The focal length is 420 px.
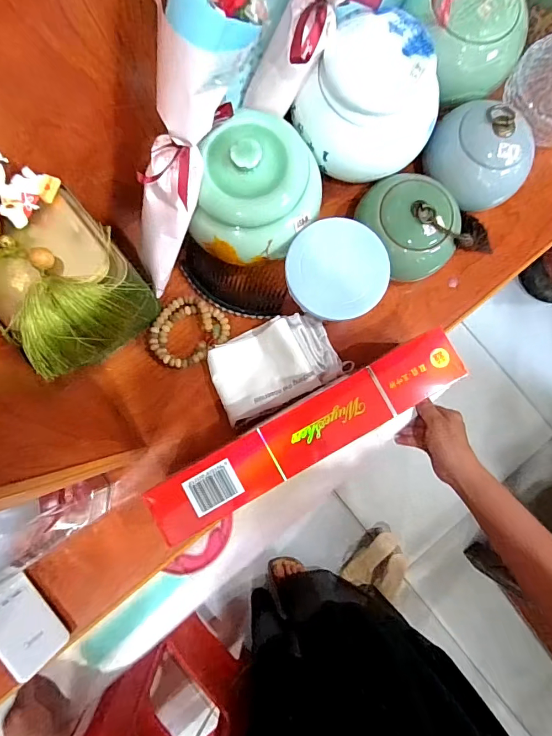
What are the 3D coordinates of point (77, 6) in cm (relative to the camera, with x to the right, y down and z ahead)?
(-11.2, -20.5, 23.5)

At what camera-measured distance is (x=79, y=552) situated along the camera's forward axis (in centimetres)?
40.4

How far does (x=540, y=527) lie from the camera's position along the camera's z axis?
1.307 feet

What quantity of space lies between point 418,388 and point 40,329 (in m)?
0.297

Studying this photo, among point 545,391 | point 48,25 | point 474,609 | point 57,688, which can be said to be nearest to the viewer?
point 48,25

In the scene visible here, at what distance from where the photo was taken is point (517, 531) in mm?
405

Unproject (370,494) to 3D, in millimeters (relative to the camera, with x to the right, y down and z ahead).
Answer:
(251, 335, 1104)

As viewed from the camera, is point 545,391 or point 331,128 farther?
point 545,391

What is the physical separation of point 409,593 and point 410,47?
110.4 centimetres

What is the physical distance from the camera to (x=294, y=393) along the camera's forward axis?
396 millimetres

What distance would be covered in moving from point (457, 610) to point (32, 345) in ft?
3.898

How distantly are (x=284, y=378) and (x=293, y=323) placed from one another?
2.11 inches

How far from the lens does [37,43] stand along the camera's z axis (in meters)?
0.239

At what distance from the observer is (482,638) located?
1.041 metres

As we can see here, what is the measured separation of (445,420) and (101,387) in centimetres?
38.7

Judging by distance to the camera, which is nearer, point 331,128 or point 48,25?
point 48,25

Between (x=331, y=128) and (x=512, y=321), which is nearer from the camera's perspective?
(x=331, y=128)

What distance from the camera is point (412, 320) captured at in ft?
1.464

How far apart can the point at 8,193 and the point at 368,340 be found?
13.22 inches

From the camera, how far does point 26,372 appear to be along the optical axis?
30.0 cm

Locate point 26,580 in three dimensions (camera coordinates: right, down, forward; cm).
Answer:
(-23.3, 19.8, 38.8)

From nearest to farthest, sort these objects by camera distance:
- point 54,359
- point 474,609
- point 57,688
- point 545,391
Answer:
point 54,359 < point 57,688 < point 474,609 < point 545,391

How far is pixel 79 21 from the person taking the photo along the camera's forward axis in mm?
243
